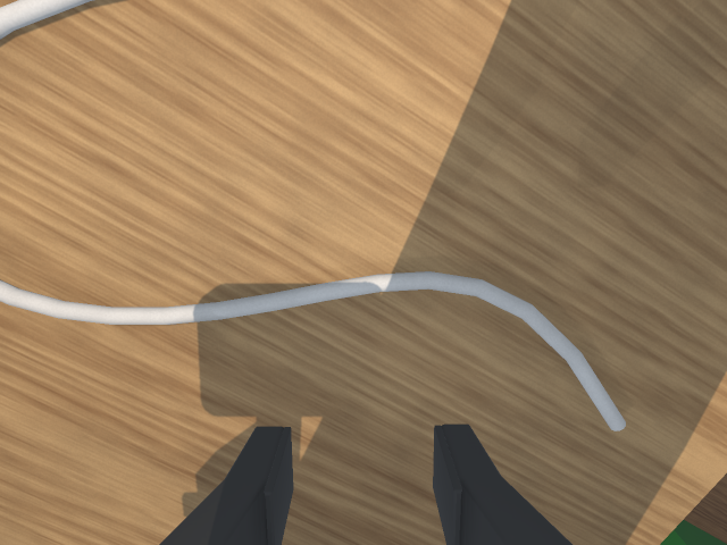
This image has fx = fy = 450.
Which is the closer of the two, the spot at x=420, y=520 or the spot at x=474, y=278?
Answer:
The spot at x=474, y=278.
How far from the camera would you say the spot at x=284, y=68 is? Write numbers in words.
Answer:
One hundred fifty-eight millimetres.
distance camera the spot at x=5, y=60
Write numbers in words.
Answer:
One hundred fifty-five millimetres.
In terms of distance to the camera, which is greater: the spot at x=645, y=433 or the spot at x=218, y=233?
Answer:
The spot at x=645, y=433.
Is the spot at x=256, y=260 more than 300 millimetres from where the picture was taken?
Answer:
No.
Estimate the real-world distance between the spot at x=218, y=233 and the spot at x=256, y=260. Write numbers in words.
Answer:
Seventeen millimetres.
